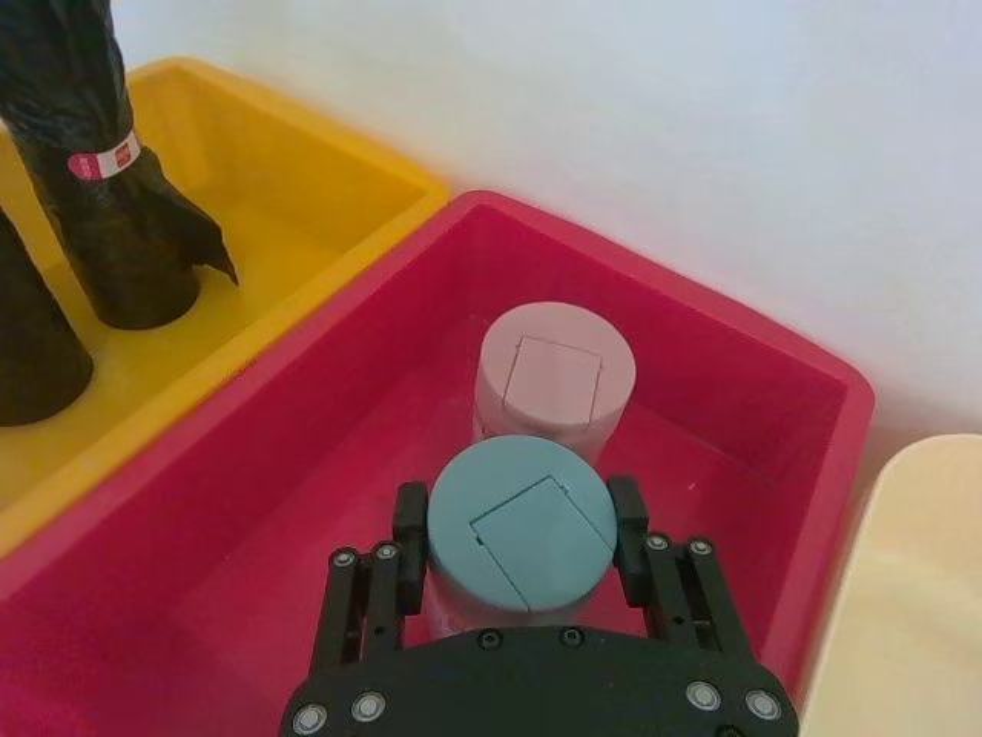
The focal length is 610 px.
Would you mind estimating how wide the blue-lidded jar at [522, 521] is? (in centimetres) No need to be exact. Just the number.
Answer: 5
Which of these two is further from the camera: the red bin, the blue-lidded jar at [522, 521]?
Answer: red bin
